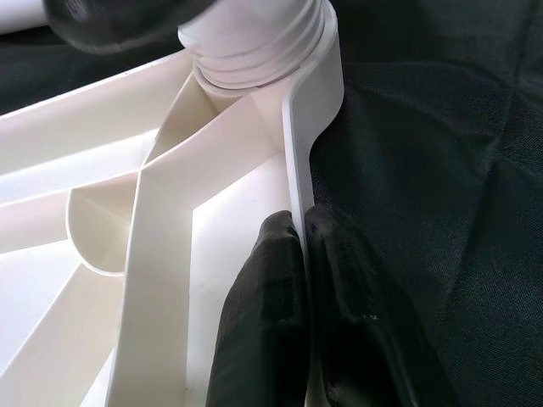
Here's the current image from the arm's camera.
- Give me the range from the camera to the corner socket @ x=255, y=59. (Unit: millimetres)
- 114 millimetres
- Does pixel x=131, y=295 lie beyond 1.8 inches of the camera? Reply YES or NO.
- YES
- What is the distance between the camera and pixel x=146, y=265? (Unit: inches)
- 4.7 inches
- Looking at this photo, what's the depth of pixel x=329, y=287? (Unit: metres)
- 0.065 metres
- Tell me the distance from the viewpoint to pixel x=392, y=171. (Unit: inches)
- 5.3 inches
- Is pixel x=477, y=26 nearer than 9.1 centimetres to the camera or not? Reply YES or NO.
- NO
